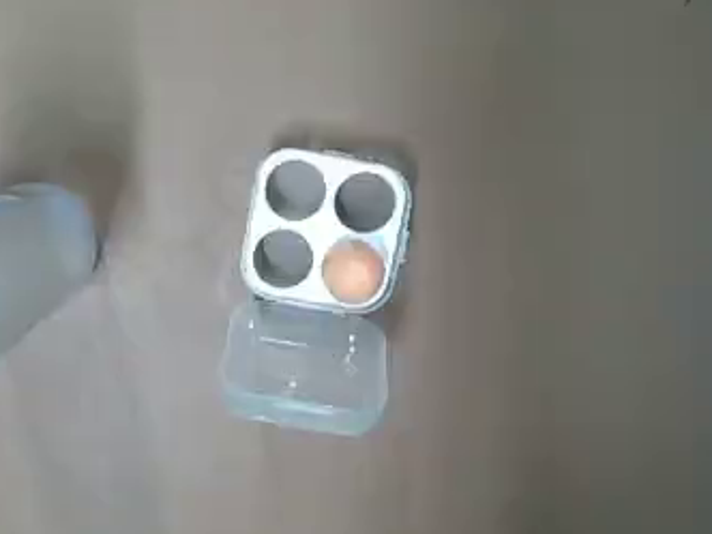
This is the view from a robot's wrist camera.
Query: Which is the smaller physical object here, the brown egg or the egg carton at (316,200)? Answer in JSON.
Result: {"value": "brown egg"}
Query: The location of the brown egg at (354,267): how do I move the egg carton at (316,200) there, using the camera's left/right, up/down and forward/back? Report lengths in millimeters. Positive means left and up and forward. Answer in JSON.
Result: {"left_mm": -24, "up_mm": -47, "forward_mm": -20}
